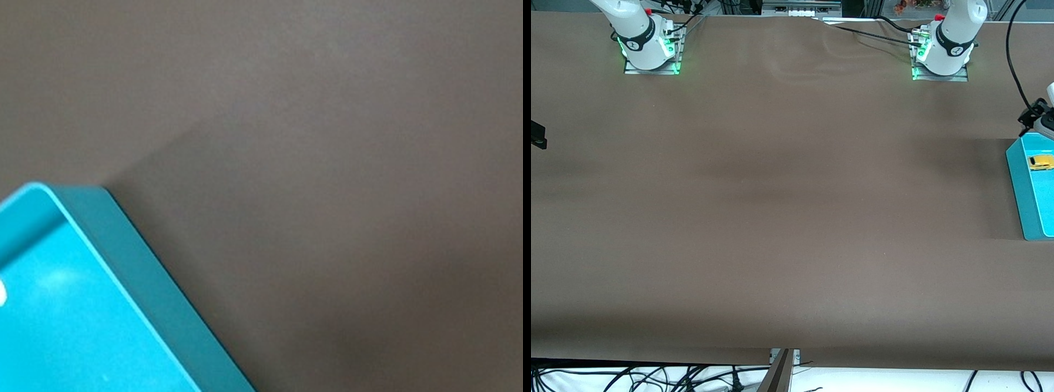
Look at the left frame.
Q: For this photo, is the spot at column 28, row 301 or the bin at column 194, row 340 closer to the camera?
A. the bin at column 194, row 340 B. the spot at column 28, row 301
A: A.
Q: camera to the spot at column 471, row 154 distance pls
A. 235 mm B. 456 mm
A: B.
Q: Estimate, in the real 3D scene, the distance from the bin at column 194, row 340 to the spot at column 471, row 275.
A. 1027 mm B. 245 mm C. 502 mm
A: B.
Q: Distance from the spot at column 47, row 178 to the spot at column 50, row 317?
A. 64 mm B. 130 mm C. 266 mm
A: B.
